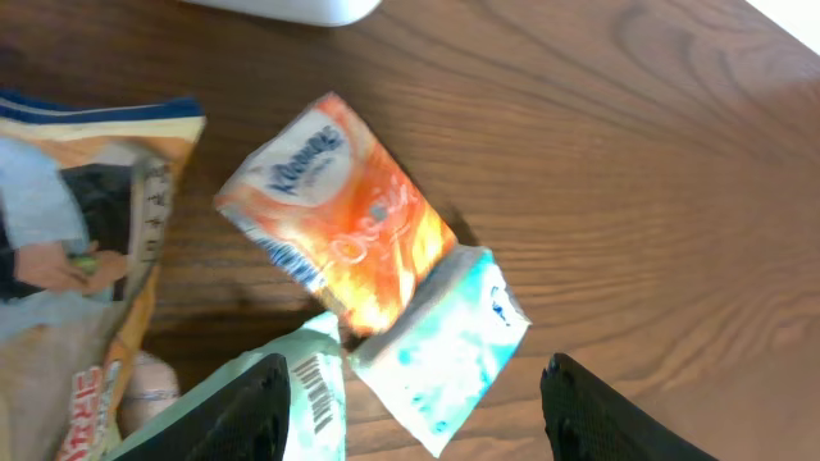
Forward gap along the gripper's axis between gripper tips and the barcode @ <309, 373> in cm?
3 centimeters

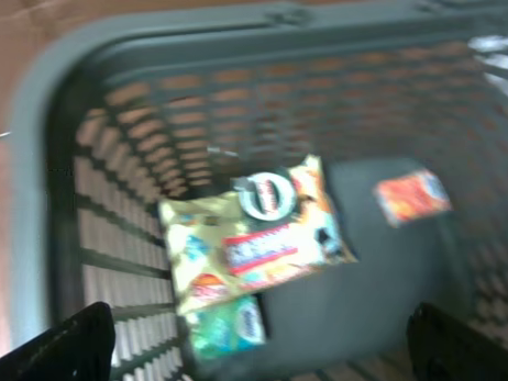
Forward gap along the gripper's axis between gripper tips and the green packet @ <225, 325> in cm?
21 centimeters

